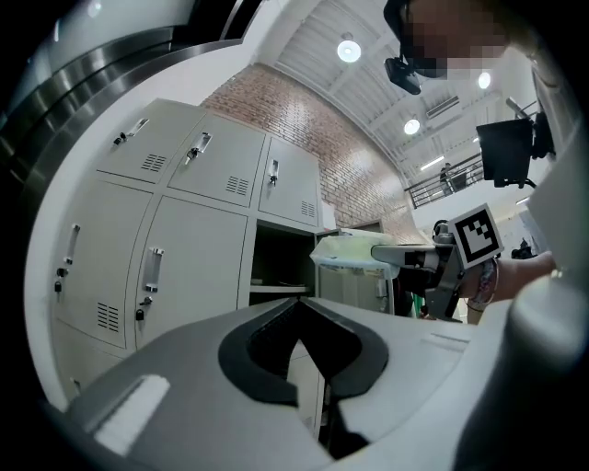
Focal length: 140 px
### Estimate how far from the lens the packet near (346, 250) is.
0.242 metres

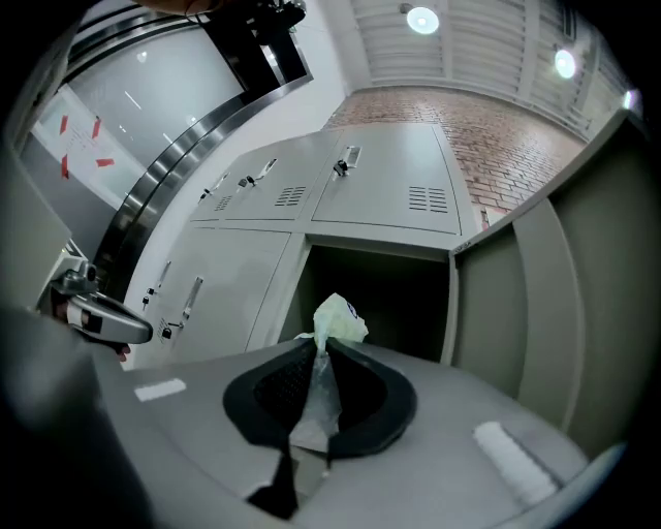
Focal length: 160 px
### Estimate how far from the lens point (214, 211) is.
0.440 metres

